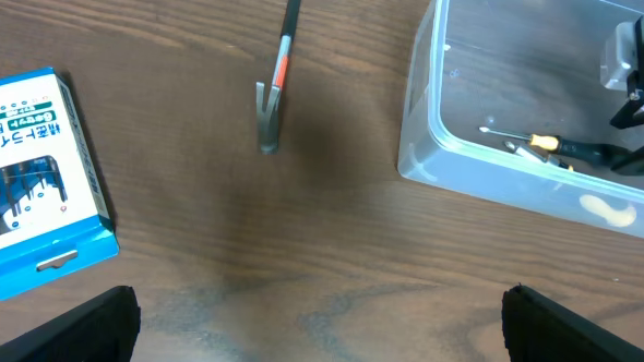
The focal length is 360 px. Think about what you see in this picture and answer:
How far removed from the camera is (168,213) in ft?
0.874

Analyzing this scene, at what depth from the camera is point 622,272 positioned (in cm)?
30.2

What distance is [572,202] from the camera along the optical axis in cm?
27.1

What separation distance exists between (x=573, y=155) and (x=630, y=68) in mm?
112

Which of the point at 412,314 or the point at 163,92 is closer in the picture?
the point at 412,314

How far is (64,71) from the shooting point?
0.947 ft

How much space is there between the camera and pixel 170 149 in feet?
0.922

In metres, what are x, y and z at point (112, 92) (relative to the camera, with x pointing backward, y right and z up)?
(-0.289, -0.169, 0.072)

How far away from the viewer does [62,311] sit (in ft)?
0.781

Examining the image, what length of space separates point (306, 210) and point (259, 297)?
0.072 meters

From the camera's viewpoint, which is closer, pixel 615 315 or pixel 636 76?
pixel 636 76

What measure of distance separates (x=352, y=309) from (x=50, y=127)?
25.1cm

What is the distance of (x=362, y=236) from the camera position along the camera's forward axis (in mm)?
281

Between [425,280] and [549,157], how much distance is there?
0.554 feet

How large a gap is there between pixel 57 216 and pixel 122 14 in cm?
18.6

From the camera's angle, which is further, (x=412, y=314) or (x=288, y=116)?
(x=288, y=116)

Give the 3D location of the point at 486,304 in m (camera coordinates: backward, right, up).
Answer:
(-0.277, 0.131, -0.099)

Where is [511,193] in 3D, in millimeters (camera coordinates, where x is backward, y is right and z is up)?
(-283, 154, -10)

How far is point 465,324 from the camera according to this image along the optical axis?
10.65 inches

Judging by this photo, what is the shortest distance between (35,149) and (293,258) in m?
0.192

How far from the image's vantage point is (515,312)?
0.293ft
